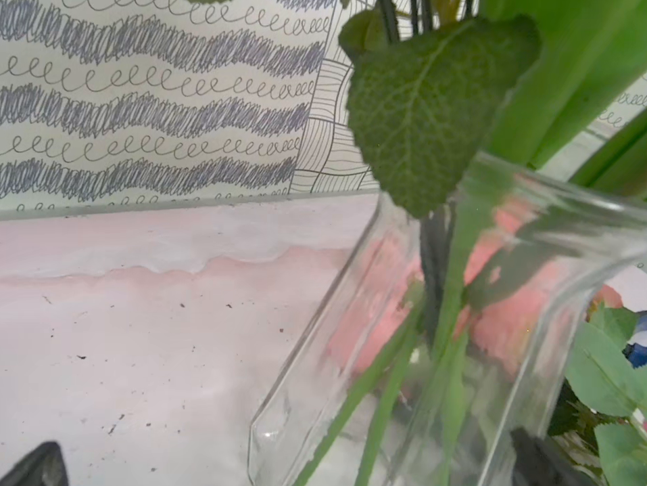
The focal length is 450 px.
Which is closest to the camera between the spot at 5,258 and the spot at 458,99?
the spot at 458,99
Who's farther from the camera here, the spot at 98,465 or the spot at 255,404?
the spot at 255,404
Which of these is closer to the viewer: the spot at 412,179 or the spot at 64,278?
the spot at 412,179
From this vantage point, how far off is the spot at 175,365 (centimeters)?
25.8 cm
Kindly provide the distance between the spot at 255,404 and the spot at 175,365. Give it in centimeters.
5.0 cm
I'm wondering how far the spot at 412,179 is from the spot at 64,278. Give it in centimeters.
27.3 cm
